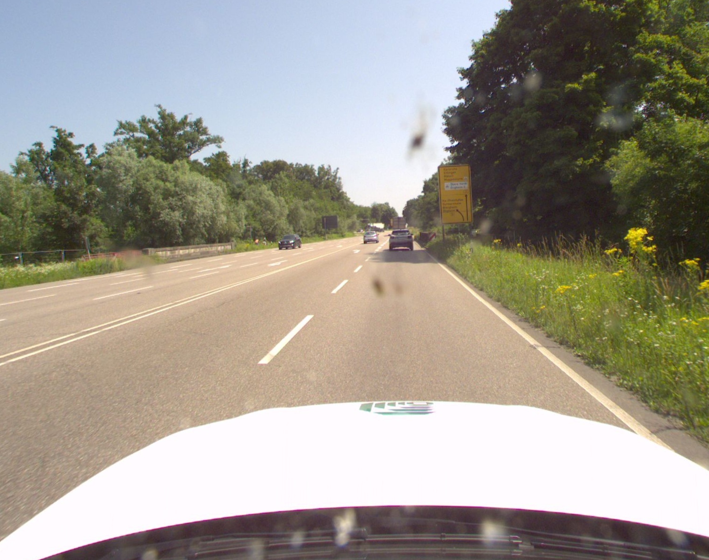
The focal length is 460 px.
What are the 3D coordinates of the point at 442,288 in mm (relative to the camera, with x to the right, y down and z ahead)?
(2380, 207, 11986)

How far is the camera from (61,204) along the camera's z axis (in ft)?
125

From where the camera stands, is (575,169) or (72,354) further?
(575,169)

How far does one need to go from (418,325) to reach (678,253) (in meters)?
14.4

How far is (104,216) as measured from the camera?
5789 cm

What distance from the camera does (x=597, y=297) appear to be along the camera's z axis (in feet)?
23.7

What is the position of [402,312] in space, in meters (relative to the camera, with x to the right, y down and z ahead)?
(0.95, 0.59, 8.72)

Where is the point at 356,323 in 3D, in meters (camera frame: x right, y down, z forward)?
(0.07, 0.69, 7.80)

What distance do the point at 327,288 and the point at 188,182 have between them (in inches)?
2022

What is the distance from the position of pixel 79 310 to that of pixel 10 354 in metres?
5.43

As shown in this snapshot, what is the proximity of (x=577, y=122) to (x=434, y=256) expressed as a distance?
9.89 meters

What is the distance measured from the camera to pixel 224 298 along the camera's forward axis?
11.5 metres

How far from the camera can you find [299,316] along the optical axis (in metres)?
8.47

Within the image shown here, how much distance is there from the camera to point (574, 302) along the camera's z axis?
22.7 feet

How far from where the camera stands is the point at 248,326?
25.6 feet

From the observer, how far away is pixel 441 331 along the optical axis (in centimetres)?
706

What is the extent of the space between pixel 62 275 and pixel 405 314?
27068mm

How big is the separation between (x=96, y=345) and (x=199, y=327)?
1.44 metres

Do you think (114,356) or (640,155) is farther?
(640,155)

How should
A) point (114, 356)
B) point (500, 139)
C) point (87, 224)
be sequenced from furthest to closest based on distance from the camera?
1. point (87, 224)
2. point (500, 139)
3. point (114, 356)

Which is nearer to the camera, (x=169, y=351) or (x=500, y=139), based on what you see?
(x=169, y=351)

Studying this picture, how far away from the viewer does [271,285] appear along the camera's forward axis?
13.8 metres

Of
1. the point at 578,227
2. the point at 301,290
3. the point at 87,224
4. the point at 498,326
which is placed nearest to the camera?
the point at 498,326
